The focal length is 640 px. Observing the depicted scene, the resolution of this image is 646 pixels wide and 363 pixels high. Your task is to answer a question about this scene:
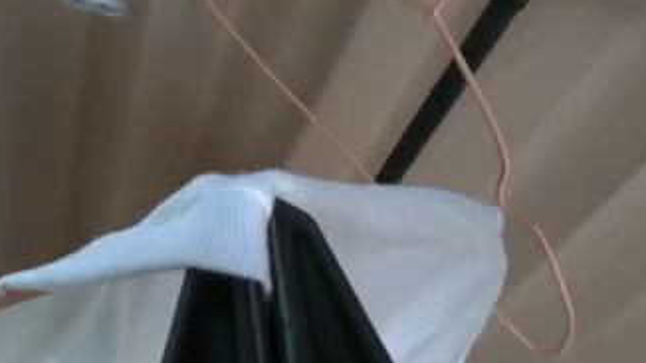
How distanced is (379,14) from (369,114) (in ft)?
0.397

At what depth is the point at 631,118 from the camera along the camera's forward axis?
2.456 ft

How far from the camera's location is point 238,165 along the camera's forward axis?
0.805 metres

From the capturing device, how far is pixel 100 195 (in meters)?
0.830

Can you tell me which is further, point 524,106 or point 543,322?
point 543,322

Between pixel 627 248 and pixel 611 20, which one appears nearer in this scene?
pixel 611 20

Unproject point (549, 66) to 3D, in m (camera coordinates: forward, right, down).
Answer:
(0.698, 0.220, -0.112)

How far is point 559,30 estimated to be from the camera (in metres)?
0.670

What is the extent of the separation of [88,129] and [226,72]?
21.9 centimetres

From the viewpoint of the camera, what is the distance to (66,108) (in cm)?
79.0

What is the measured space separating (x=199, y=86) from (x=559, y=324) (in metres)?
0.660

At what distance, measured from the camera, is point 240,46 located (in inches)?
26.86

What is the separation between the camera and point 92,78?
0.753m

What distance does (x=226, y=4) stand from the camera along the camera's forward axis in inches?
25.47

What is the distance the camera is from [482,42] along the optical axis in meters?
0.452

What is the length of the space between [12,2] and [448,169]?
1.715 feet

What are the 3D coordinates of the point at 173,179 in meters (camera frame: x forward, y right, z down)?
(0.828, -0.198, -0.003)

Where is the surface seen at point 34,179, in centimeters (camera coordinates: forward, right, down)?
(84.0, -40.0, -0.5)

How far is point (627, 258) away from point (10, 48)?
0.823 m

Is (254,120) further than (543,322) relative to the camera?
No

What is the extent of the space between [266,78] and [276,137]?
79 mm
